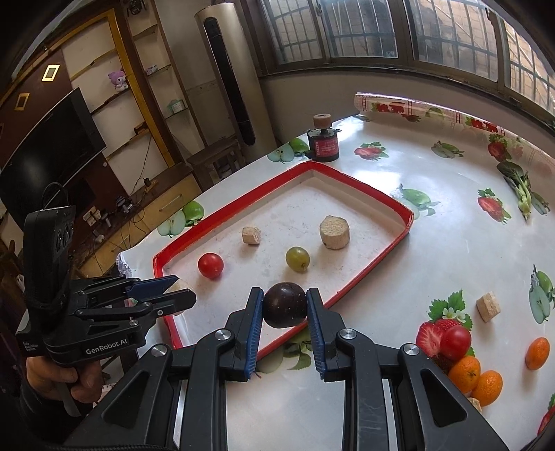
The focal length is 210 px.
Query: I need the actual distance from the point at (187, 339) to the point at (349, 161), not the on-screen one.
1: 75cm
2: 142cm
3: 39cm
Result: 3
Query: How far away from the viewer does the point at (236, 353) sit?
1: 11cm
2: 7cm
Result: 2
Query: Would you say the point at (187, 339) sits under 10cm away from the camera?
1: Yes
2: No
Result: 2
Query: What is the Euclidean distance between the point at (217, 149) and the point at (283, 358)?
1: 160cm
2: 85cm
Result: 1
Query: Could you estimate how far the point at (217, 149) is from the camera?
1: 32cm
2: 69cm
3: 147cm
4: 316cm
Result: 3
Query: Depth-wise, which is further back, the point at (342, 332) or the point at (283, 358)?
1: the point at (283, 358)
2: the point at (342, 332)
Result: 1
